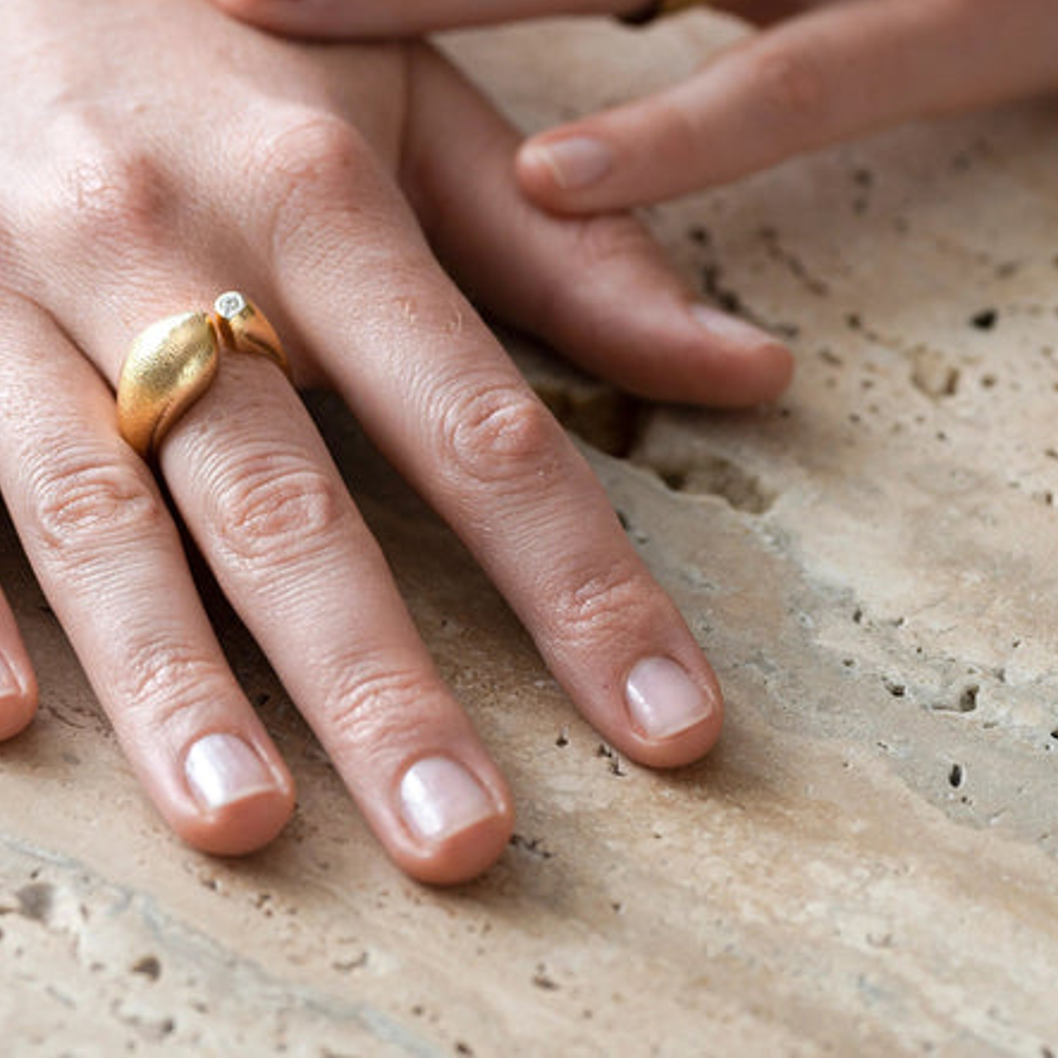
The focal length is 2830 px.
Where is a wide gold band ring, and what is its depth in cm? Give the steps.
Location: (187, 364)
Edges: (120, 419), (256, 309)
Span in pixels = √((256 − 120)² + (419 − 309)²) = 175 px
Physical span ≈ 2.1 cm
Depth = focal length × physical span ÷ span in pixels = 2830 × 2.1 ÷ 175 = 34.0 cm
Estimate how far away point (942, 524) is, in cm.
36.3
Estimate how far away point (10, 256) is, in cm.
35.4
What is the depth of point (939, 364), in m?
0.385
